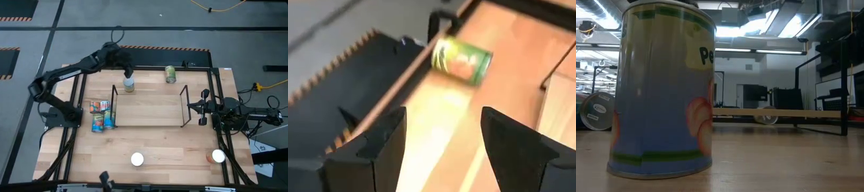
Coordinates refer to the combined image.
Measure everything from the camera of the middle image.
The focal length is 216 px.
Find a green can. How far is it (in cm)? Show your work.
Pixel: (461, 60)
Edges: (434, 49), (485, 70)
Apparent size = sqrt((485 - 434)**2 + (70 - 49)**2) = 55 px
True size ~ 10.1 cm
Distance = focal length * true size / apparent size = 216 * 10.1 / 55 = 39.7 cm
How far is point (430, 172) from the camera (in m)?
0.328
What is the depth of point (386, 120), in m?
0.087
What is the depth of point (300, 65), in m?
1.557
